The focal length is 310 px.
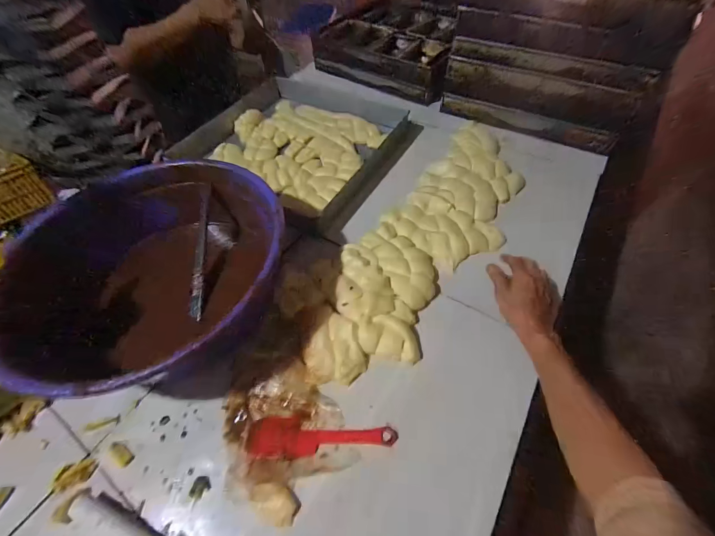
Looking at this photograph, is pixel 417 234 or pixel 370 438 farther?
pixel 417 234

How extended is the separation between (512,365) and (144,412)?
0.53 meters

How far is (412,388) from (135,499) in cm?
38.9

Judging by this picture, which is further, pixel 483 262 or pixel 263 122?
pixel 263 122

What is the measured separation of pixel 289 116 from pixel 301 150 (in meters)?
0.16

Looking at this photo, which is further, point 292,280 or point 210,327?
point 292,280

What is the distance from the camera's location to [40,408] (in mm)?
469

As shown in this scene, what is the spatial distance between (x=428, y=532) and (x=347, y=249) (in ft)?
1.41

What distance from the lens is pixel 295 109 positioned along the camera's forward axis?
912 millimetres

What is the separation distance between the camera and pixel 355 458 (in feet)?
1.38

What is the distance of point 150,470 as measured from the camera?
0.42 meters

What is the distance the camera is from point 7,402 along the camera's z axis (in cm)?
44.6

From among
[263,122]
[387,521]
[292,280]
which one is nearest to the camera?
[387,521]

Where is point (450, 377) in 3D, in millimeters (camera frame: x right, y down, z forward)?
(131, 154, 435)

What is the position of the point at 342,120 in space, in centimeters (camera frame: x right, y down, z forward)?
(-4.3, -41.1, 86.0)

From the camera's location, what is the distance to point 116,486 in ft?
1.36

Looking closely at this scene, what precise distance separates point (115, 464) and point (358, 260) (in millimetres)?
465

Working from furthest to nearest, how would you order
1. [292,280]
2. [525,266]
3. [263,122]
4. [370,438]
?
1. [263,122]
2. [292,280]
3. [525,266]
4. [370,438]

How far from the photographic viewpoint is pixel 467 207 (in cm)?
66.9

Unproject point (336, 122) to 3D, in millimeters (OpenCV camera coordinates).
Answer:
(-60, -406, 860)

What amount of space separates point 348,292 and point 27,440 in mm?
530

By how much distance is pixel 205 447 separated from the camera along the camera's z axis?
431 millimetres

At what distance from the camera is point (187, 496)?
15.75 inches
